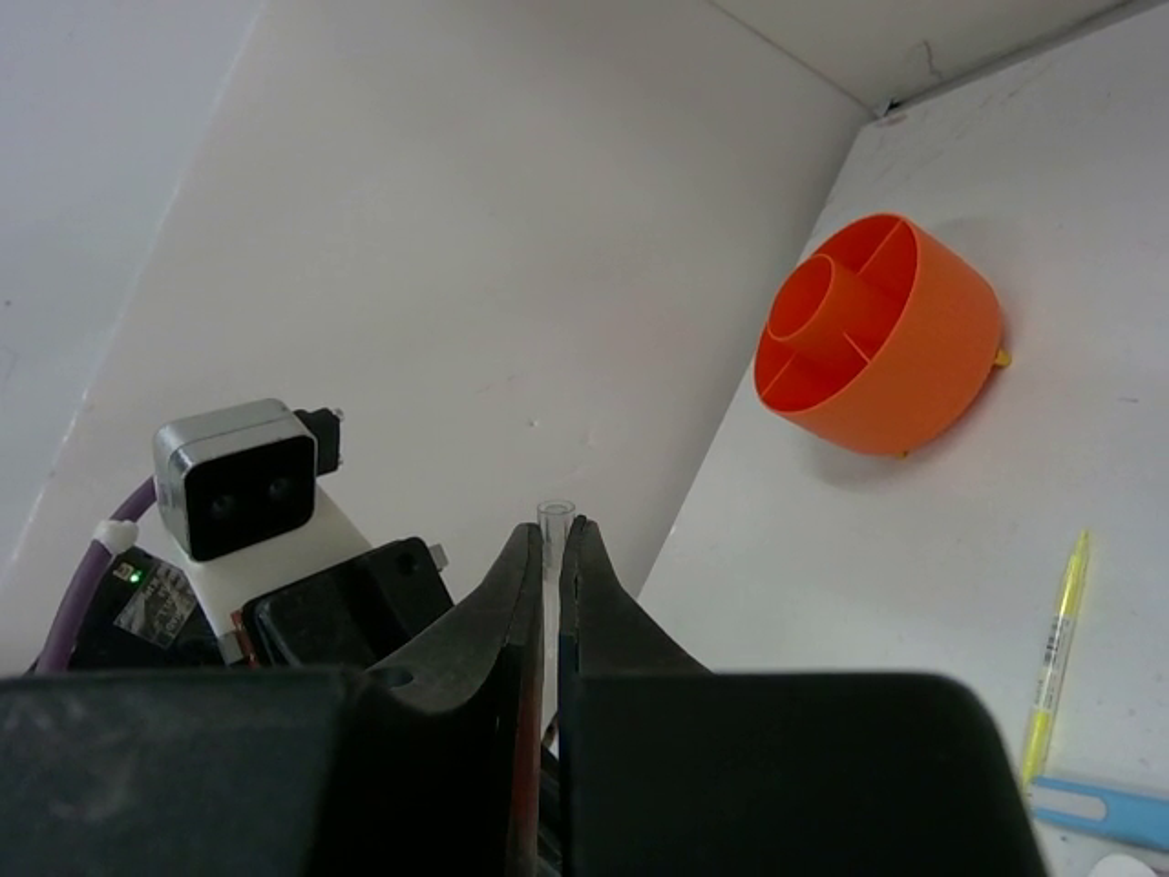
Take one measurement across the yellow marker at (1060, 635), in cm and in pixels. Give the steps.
True span ≈ 12.5 cm
Edges: (1028, 783), (1083, 531)
Apparent span = √((1083 − 1028)² + (783 − 531)²) = 258 px
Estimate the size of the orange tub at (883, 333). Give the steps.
True span ≈ 13.4 cm
Edges: (808, 428), (951, 252)
Apparent span = √((951 − 808)² + (428 − 252)²) = 227 px
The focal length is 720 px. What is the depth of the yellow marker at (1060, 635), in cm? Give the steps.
Distance from the camera = focal length × true span ÷ apparent span = 720 × 12.5 ÷ 258 = 34.9 cm
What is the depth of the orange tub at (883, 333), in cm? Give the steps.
Distance from the camera = focal length × true span ÷ apparent span = 720 × 13.4 ÷ 227 = 42.5 cm
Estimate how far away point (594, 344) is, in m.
0.733
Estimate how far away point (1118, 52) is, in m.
0.475
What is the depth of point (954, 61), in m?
0.643
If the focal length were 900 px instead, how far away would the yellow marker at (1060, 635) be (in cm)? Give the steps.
Distance from the camera = focal length × true span ÷ apparent span = 900 × 12.5 ÷ 258 = 43.6 cm
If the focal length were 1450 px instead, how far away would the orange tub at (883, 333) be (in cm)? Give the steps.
Distance from the camera = focal length × true span ÷ apparent span = 1450 × 13.4 ÷ 227 = 85.6 cm
